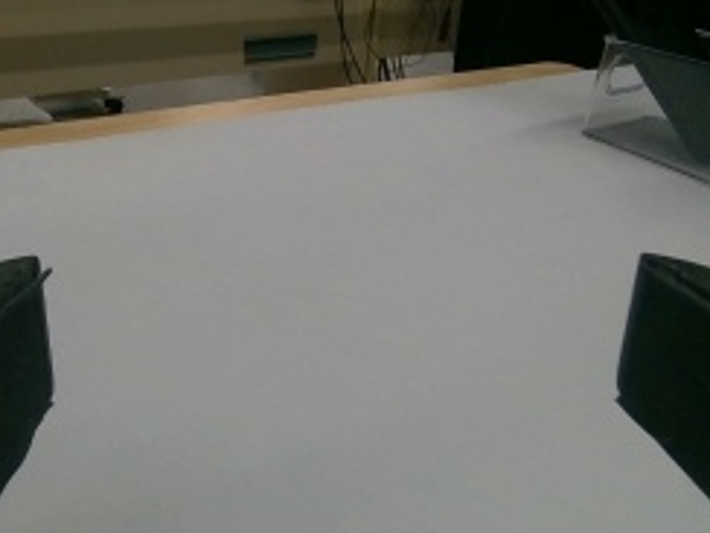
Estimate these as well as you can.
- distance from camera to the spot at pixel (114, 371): 23.3 cm
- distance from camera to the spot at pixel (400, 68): 185.4 cm
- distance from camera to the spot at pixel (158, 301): 27.3 cm
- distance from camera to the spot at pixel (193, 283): 28.8 cm
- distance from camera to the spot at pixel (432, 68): 188.2 cm
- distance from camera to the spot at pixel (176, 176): 38.0 cm
